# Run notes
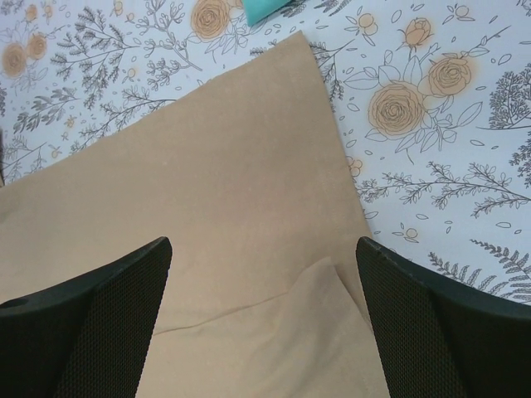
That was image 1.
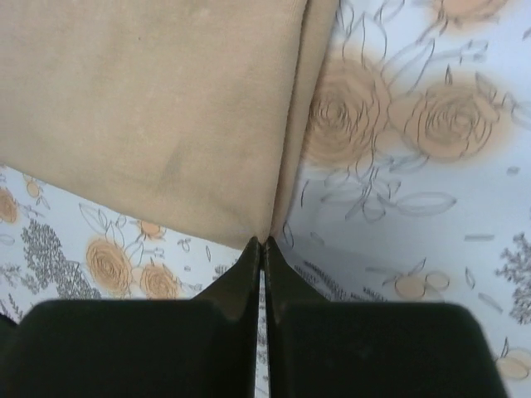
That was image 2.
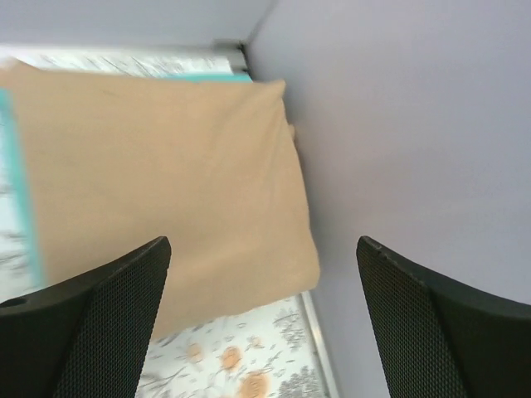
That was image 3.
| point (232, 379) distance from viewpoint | 30.9 cm. |
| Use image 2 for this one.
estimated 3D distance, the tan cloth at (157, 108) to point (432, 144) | 11.6 cm. |
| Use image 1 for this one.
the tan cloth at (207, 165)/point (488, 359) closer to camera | Point (488, 359). |
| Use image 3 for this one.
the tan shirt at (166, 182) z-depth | 25.9 cm. |
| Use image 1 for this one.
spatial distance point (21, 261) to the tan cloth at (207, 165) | 28.1 cm. |
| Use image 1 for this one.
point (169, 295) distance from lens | 31.8 cm. |
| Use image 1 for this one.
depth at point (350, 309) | 25.8 cm. |
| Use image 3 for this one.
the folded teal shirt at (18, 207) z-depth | 25.2 cm. |
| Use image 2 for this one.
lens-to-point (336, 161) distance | 13.2 cm. |
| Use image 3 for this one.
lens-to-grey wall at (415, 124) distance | 24.5 cm. |
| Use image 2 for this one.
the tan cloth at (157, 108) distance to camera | 14.8 cm. |
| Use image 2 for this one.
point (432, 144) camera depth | 11.6 cm. |
